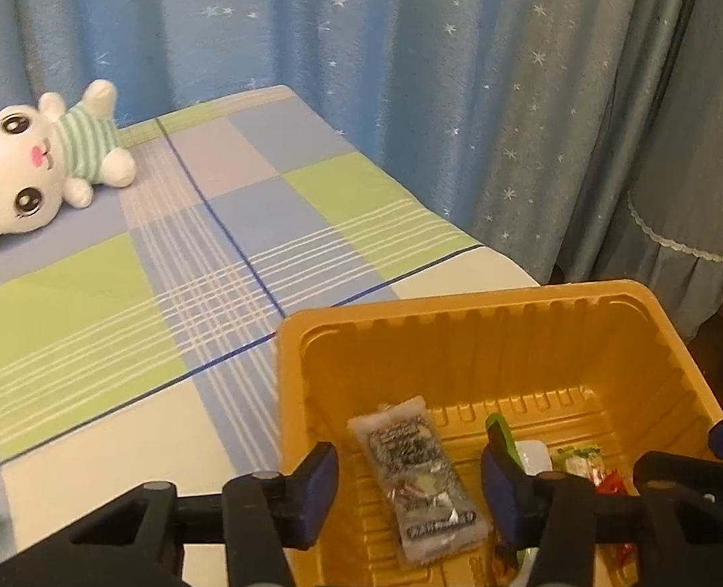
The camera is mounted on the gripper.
The distance between the lens and the surface at x=428, y=363 is 26.3 centimetres.
The distance from the camera to the surface at x=553, y=150 comes out to 111.5 centimetres.
From the camera's viewpoint, the closer of the surface at x=239, y=190 and the surface at x=53, y=472 is the surface at x=53, y=472.
The range from the camera to the surface at x=21, y=452 is 25.3 centimetres.
In this image, the depth of the surface at x=75, y=110 is roughly 41.4 centimetres.
